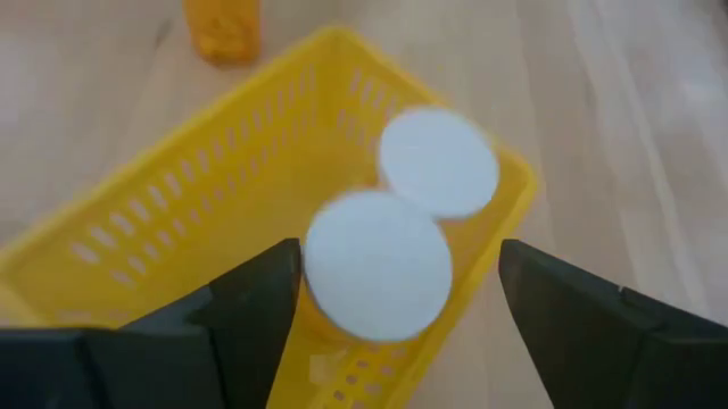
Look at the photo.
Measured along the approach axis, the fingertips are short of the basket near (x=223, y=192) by 5.8 cm.
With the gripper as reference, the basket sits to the left.
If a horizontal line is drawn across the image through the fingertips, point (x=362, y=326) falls below it.
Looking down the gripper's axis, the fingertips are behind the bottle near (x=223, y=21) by 11.4 cm.
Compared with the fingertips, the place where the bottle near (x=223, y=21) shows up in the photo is higher.
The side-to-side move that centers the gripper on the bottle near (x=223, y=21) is 8.4 cm to the left.
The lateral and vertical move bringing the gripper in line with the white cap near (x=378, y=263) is 0.7 cm to the left and 0.3 cm up.
